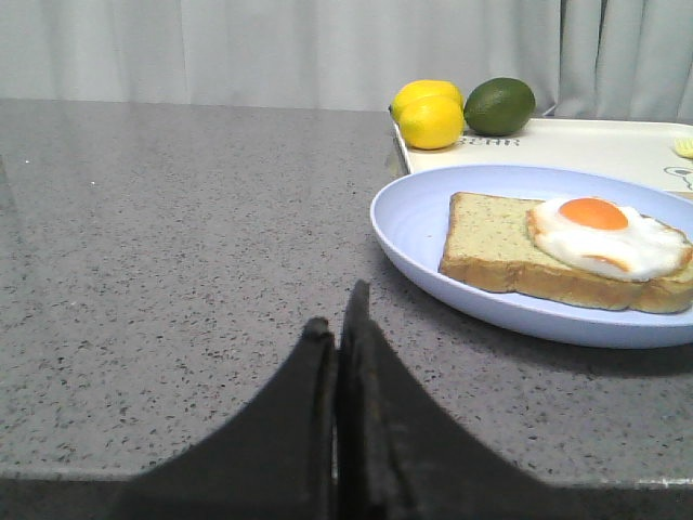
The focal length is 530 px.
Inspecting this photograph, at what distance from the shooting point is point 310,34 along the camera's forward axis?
721 mm

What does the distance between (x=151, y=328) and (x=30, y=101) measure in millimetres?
644

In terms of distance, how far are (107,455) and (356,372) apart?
0.463 ft

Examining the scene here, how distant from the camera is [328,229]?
1.253ft

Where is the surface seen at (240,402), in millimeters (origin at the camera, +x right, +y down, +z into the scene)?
(-44, 68, 219)

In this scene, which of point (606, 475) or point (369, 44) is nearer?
point (606, 475)

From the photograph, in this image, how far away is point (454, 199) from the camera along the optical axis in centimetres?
37.8

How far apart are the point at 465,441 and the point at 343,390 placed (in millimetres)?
38

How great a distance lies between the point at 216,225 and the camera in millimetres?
382

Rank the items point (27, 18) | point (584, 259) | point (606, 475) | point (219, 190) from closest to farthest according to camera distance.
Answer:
1. point (606, 475)
2. point (584, 259)
3. point (219, 190)
4. point (27, 18)

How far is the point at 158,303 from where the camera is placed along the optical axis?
28.5 centimetres

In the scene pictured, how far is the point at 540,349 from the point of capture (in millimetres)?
259

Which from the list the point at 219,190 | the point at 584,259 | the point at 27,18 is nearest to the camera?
the point at 584,259

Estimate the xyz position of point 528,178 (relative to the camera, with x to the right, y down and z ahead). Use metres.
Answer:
(0.144, -0.046, 0.423)

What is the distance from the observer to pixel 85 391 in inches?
8.80

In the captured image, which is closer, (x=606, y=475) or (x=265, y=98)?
(x=606, y=475)

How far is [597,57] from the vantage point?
0.741 meters

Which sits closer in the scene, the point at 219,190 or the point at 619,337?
the point at 619,337

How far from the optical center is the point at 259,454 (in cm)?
6.6

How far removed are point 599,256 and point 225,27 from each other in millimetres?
599

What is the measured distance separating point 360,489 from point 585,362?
0.209 metres

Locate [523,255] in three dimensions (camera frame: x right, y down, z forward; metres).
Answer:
(0.098, 0.011, 0.297)

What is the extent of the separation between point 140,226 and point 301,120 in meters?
0.360
